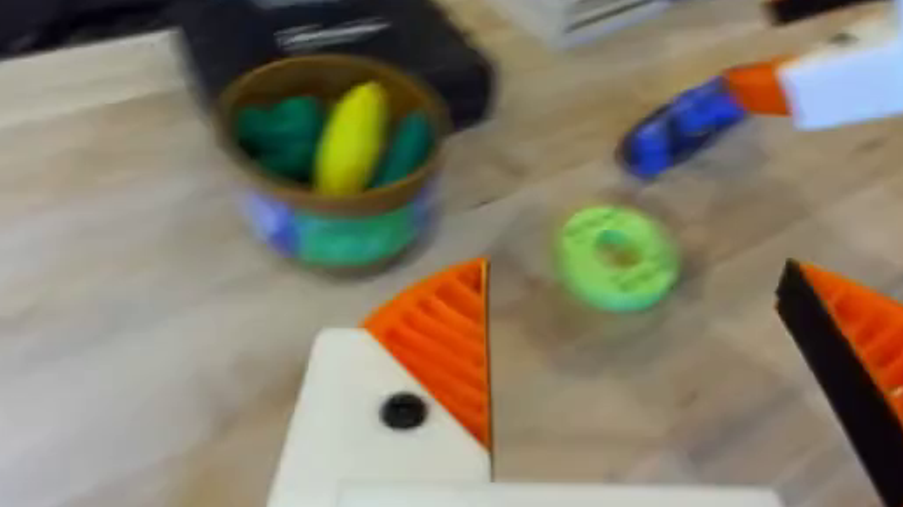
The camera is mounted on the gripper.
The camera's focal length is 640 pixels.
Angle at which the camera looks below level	51 degrees
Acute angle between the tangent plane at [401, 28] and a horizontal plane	2 degrees
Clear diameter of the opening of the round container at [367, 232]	0.127 meters
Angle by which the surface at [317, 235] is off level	86 degrees
